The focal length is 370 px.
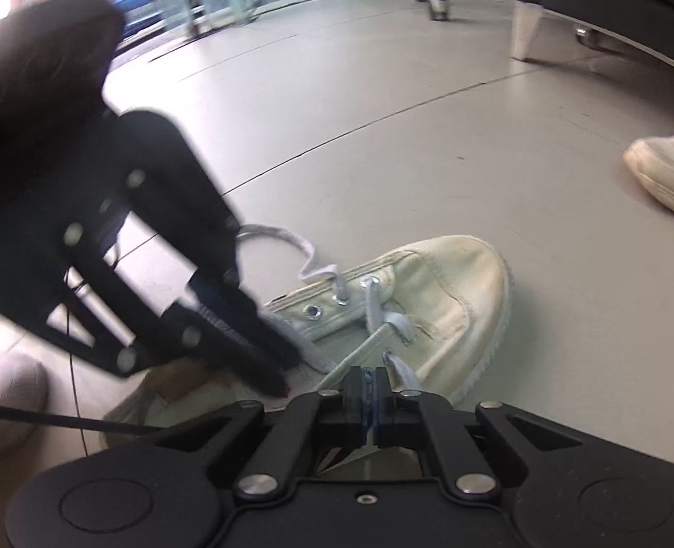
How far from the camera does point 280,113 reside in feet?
1.52

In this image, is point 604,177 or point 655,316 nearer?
point 655,316

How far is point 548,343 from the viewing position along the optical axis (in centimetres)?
19.3

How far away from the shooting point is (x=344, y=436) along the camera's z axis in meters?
0.09

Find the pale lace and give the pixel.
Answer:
(398, 323)

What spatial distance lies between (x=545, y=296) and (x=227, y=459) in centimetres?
22.0

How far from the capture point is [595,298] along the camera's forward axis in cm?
20.5

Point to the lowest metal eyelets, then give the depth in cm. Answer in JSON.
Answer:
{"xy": [313, 312], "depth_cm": 17.8}

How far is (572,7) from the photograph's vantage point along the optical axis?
0.35 meters

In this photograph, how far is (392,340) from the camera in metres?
0.16

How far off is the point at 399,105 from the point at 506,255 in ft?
0.89

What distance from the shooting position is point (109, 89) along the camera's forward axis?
1.07 metres

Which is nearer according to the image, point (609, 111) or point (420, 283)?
point (420, 283)

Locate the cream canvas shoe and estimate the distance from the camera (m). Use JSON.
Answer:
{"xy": [438, 286], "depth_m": 0.180}

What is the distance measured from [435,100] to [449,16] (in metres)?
0.63

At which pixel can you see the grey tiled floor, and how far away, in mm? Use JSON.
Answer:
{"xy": [408, 113], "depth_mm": 405}

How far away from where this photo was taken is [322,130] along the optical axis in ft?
1.34

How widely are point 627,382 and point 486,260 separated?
4.78 inches

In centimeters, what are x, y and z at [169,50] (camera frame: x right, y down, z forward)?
(-72.5, -94.5, 123.1)

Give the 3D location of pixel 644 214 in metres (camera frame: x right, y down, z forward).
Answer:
(0.277, -0.058, 0.244)

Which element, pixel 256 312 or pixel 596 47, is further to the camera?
pixel 596 47
